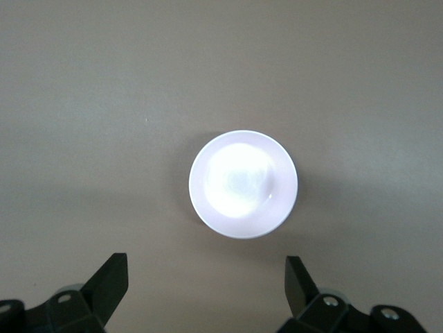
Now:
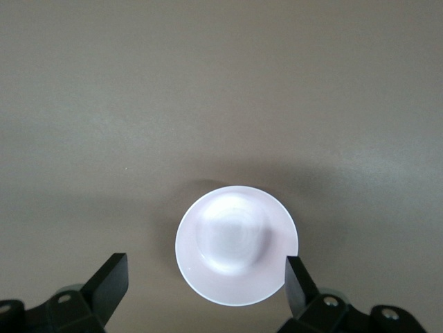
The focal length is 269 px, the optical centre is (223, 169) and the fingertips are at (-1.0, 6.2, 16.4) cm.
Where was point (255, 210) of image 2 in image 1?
[259, 156]
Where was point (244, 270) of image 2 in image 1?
[251, 213]
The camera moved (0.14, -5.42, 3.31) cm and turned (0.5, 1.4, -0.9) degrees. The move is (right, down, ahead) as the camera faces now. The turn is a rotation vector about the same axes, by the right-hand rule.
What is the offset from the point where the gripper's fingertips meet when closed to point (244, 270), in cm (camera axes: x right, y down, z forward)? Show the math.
Same point in image 1: (251, 213)
Lens distortion: small
Without the rotation = (251, 213) rotated by (-0.5, -1.4, 0.9) degrees = (244, 216)
Parallax in y = 216 - 270 = -54 px
Pixels from centre = 216 - 169 = 47 px
Depth = (focal length · move down - pixels from centre · move ahead) / parallax = (269 · (-5.42) - 47 · 3.31) / (-54) = (-1457.98 - 155.57) / (-54) = -1613.55 / (-54) = 29.9 cm
Right of the camera = (x - centre x) · depth / focal length = (244 - 223) · 29.9 / 269 = 2.3 cm
Down from the camera = (y - centre y) · depth / focal length = (270 - 169) · 29.9 / 269 = 11.2 cm
From the fingertips = (right, down, depth) - fingertips = (2.3, 11.2, 29.9) - (-1.0, 6.2, 16.4) = (3.3, 5.0, 13.5) cm
Between the fingers? no
